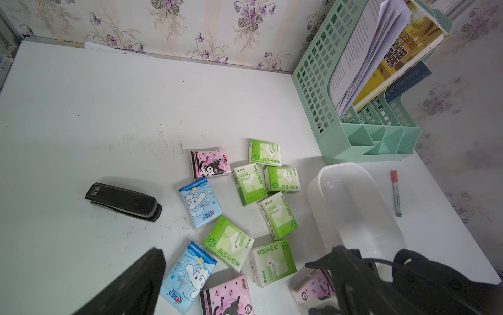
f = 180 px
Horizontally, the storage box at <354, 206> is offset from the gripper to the right.
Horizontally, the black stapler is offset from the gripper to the left.
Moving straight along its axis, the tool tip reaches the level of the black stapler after 146 mm.
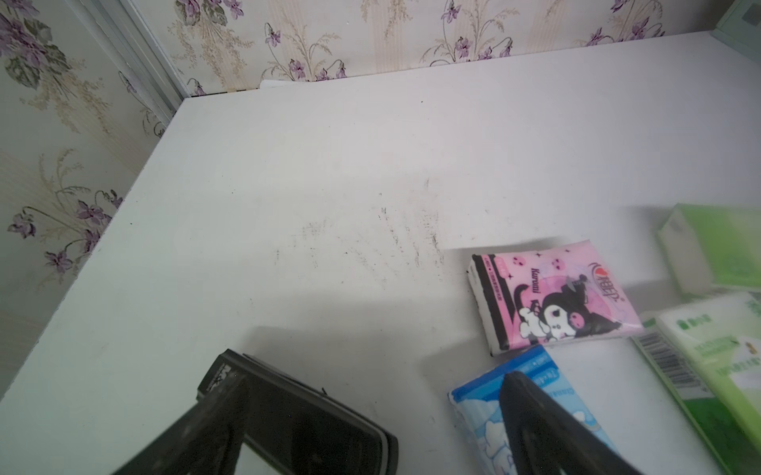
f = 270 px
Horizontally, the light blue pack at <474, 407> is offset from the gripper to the right.
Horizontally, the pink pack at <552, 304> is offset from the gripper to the right.
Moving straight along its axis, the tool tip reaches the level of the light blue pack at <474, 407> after 16 mm.
